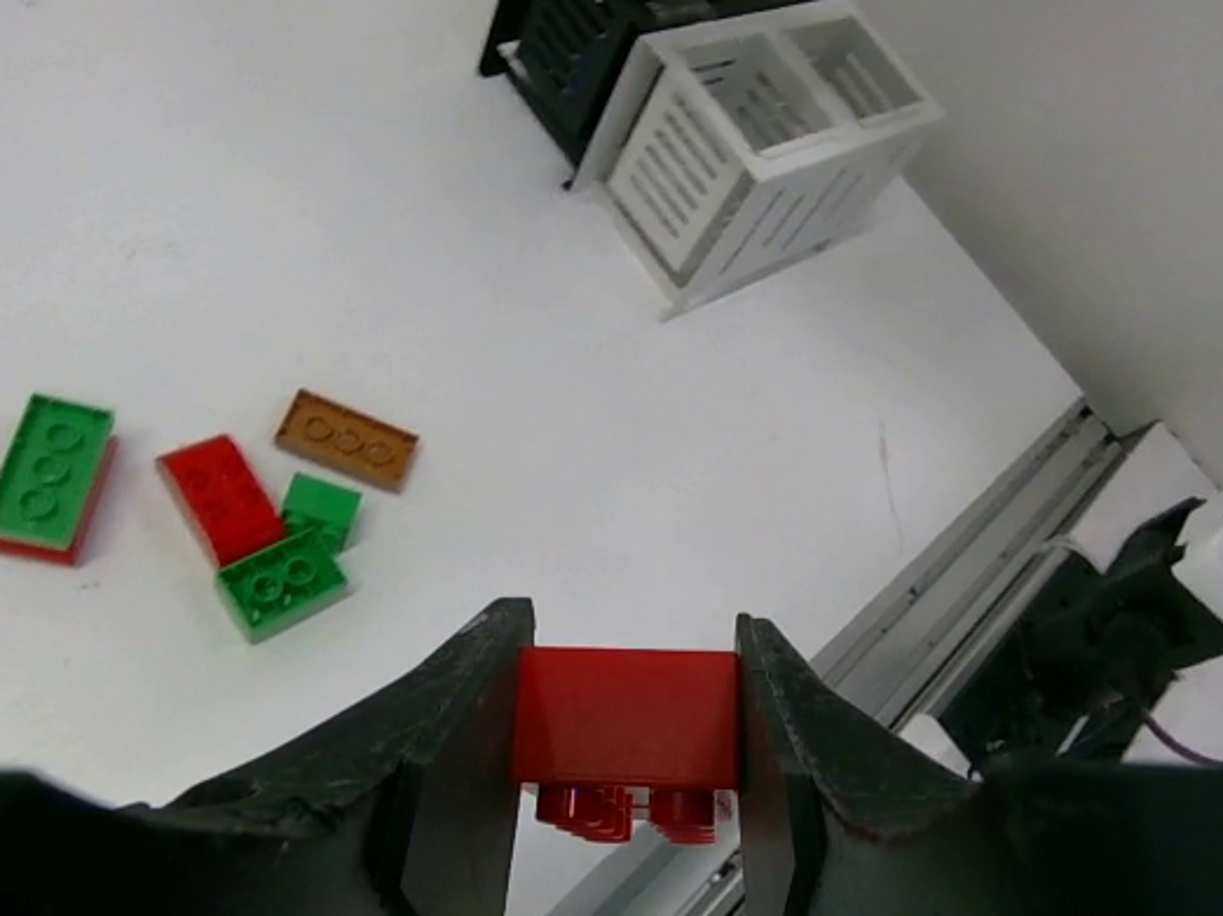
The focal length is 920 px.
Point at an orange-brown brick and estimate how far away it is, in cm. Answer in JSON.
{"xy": [347, 439], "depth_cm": 46.3}
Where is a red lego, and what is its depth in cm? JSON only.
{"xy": [622, 715], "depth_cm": 13.3}
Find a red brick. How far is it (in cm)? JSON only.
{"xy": [219, 495], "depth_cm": 40.6}
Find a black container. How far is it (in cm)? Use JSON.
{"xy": [622, 3], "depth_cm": 50.3}
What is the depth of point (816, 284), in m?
0.669
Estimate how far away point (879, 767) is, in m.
0.083
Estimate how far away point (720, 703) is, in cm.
13.3
